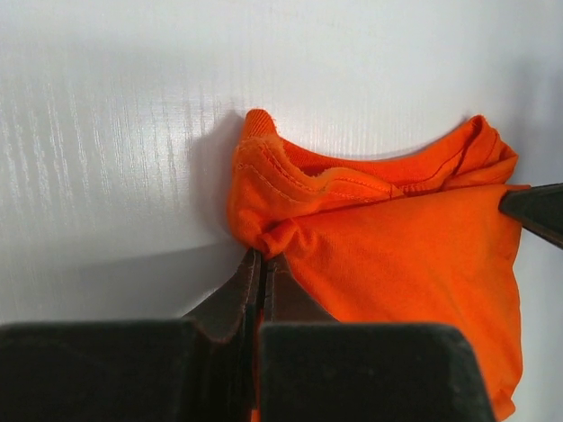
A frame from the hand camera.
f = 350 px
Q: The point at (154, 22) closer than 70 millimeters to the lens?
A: nope
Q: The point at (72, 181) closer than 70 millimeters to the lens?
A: nope
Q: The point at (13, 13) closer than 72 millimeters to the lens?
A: nope
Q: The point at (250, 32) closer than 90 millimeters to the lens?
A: nope
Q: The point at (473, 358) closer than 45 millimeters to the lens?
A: yep
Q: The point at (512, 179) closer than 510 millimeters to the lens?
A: yep
